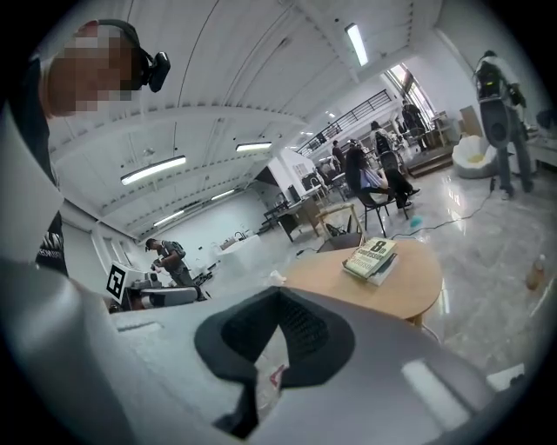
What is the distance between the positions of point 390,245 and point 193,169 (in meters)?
4.038

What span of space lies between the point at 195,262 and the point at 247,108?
4781mm

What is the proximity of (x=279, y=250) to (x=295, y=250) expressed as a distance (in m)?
0.595

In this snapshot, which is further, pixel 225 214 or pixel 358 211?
pixel 225 214

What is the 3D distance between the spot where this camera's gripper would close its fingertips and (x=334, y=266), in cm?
79.7

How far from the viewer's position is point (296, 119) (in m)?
3.176

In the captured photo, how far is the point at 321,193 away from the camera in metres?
4.511

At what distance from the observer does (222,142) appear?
2688 mm

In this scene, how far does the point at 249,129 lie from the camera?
2.810 metres

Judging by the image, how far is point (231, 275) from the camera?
3191 millimetres

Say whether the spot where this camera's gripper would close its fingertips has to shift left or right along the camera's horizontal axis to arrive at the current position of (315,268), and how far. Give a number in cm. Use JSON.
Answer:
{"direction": "right", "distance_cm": 26.3}

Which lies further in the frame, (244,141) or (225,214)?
(225,214)

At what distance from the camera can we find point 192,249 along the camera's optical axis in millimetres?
4112

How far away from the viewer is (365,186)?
4.187ft

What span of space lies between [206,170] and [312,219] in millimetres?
3099

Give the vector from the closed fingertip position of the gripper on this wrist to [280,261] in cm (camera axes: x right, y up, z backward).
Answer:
(3.2, -70.5, -237.1)

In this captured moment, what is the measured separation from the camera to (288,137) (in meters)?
4.035

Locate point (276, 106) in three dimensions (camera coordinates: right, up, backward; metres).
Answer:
(-0.068, 2.602, -2.399)

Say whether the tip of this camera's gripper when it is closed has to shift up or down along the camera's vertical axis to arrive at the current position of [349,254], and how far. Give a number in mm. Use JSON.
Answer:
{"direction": "down", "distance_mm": 161}

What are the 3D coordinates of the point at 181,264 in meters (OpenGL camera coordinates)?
(-1.795, -0.785, -2.030)

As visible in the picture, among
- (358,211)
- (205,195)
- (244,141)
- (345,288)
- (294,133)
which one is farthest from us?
(205,195)

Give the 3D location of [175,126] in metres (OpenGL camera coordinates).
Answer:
(-1.652, 1.522, -1.486)

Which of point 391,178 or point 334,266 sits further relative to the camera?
point 391,178

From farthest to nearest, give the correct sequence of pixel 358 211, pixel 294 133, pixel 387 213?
pixel 294 133
pixel 358 211
pixel 387 213

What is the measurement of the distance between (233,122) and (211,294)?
3.837 meters

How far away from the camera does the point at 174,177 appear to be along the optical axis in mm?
2694

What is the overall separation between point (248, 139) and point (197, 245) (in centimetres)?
385.9
